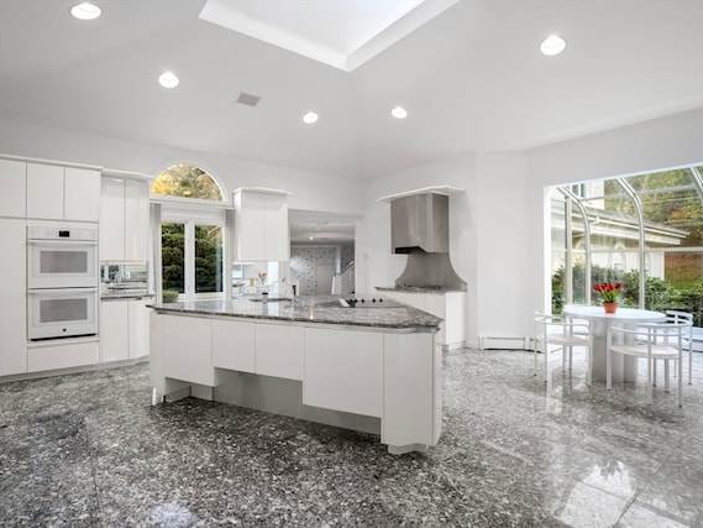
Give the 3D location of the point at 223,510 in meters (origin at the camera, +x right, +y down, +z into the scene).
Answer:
(-0.62, 1.19, 1.88)

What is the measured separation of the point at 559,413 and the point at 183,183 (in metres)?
5.34

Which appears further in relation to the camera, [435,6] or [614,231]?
[614,231]

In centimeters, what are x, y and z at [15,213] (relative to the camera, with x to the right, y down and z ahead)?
(-346, -52, 391)

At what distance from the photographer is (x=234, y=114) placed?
5112 millimetres

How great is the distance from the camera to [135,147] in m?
5.20

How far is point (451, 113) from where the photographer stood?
202 inches

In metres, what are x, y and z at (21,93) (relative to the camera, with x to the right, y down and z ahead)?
(-3.49, -1.80, 4.02)

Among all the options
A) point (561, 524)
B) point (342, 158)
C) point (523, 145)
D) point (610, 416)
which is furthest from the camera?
point (342, 158)

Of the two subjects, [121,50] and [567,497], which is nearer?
[567,497]

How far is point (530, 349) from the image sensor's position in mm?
5587

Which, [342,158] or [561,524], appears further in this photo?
[342,158]

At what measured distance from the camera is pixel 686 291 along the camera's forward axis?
21.4 feet

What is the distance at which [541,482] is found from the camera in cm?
216

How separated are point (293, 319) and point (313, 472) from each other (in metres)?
0.92

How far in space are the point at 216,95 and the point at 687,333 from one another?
19.7 ft

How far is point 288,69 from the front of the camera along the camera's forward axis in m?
4.54

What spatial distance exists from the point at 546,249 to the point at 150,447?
5283mm

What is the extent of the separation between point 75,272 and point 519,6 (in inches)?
204

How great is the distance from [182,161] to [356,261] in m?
3.66

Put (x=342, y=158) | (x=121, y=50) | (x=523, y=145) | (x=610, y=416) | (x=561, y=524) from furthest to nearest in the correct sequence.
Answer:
(x=342, y=158) > (x=523, y=145) > (x=121, y=50) > (x=610, y=416) > (x=561, y=524)

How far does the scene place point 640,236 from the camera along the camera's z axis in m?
6.90

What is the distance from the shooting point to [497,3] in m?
3.58
